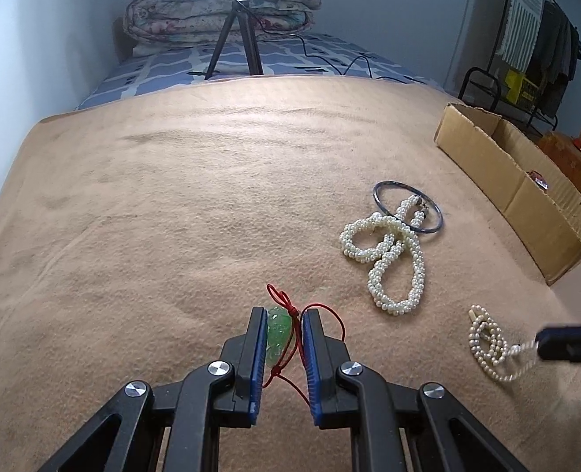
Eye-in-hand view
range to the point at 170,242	0.182 m
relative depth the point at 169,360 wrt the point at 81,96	-0.331 m
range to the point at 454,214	0.233 m
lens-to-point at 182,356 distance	0.131 m
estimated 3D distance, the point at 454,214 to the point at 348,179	0.113 m
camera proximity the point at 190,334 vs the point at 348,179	The point at 190,334
